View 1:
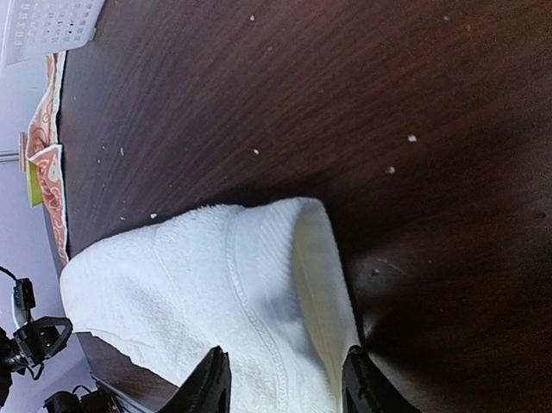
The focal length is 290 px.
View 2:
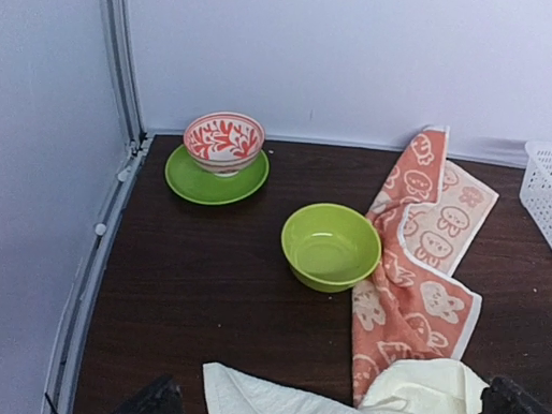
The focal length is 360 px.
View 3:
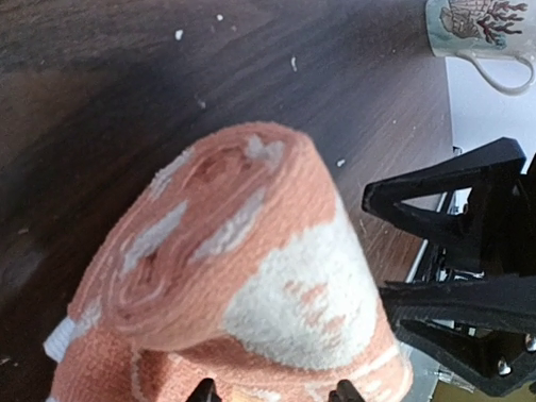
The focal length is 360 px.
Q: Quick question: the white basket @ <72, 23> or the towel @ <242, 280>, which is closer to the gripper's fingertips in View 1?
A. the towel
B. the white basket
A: A.
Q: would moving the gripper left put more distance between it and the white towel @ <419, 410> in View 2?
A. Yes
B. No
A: A.
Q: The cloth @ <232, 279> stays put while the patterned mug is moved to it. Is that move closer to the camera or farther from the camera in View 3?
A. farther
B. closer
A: B.
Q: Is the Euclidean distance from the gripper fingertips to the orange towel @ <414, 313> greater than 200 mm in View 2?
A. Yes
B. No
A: A.
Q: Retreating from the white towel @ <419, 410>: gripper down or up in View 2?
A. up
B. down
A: A.
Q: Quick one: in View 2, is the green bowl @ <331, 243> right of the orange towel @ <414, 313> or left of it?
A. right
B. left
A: B.
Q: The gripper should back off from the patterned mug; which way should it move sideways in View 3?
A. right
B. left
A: B.
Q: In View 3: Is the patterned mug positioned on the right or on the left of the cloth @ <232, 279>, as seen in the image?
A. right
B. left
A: A.
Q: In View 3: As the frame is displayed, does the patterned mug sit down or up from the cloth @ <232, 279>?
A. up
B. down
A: A.
